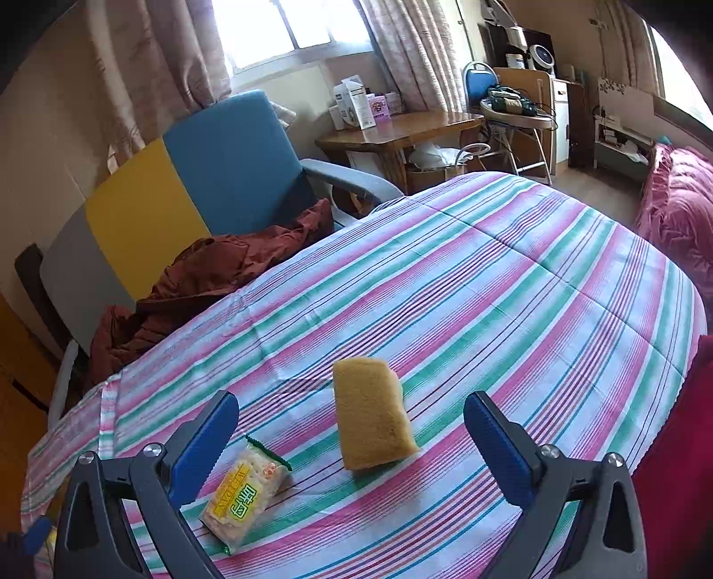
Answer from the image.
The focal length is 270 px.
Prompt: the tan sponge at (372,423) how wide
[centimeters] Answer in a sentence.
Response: The real width of the tan sponge at (372,423) is roughly 5 centimeters.

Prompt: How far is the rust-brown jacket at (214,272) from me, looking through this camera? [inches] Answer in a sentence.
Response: The camera is separated from the rust-brown jacket at (214,272) by 19 inches.

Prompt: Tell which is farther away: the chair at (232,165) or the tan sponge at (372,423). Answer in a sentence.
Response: Of the pair the chair at (232,165) and the tan sponge at (372,423), the one farther out is the chair.

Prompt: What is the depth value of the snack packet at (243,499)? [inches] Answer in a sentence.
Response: The snack packet at (243,499) has a depth from the camera of 7 inches.

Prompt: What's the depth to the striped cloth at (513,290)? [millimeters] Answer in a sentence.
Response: From the lens, the striped cloth at (513,290) is about 266 millimeters away.

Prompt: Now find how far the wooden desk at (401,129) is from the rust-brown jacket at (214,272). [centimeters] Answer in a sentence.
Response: The estimated distance from the wooden desk at (401,129) to the rust-brown jacket at (214,272) is 77 centimeters.

